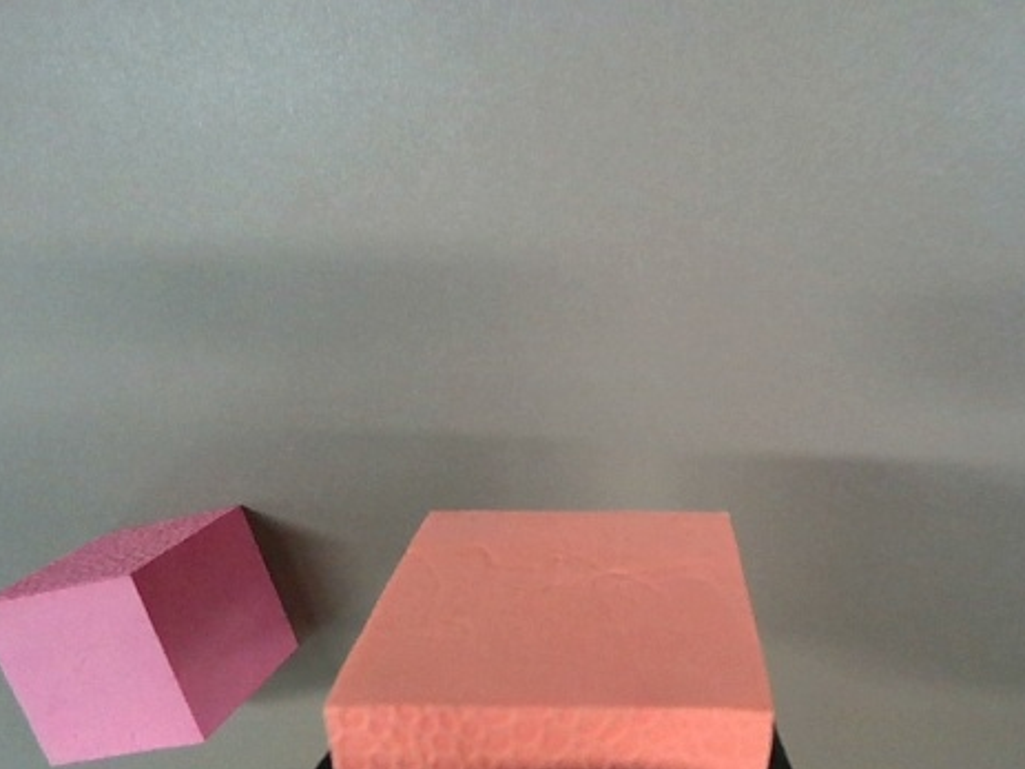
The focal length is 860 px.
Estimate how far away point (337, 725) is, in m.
0.11
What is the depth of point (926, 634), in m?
0.28
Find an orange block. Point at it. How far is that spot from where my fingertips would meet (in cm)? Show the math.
Where the fingertips would meet: pixel (568, 757), depth ≈ 16.4 cm
Orange block: pixel (550, 710), depth ≈ 11.2 cm
Forward = object depth − fingertip depth = 11.2 − 16.4 = -5.2 cm
Right of the fingertips ≈ 0.1 cm
Down from the fingertips ≈ -2.6 cm
Straight-line distance = √(forward² + right² + down²) = √((-5.2)² + 0.1² + (-2.6)²) = 5.8 cm
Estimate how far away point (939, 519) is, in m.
0.27
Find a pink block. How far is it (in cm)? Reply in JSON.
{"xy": [140, 639], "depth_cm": 25.8}
